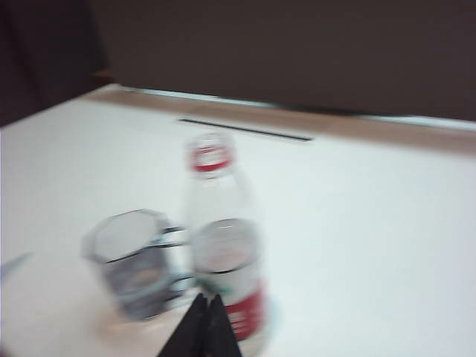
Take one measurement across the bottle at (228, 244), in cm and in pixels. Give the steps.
True size ≈ 5.4 cm
Edge pixels: (192, 249), (259, 240)
Size in the image = √((259 - 192)² + (249 - 240)²) = 68 px
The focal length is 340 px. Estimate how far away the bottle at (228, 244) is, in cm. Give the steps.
Depth = focal length × true size / size in the image = 340 × 5.4 / 68 = 27.0 cm
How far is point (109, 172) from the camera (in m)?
0.693
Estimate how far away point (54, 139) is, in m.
0.870
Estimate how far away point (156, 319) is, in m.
0.383
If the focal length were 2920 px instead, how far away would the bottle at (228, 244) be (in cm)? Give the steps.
Depth = focal length × true size / size in the image = 2920 × 5.4 / 68 = 231.9 cm
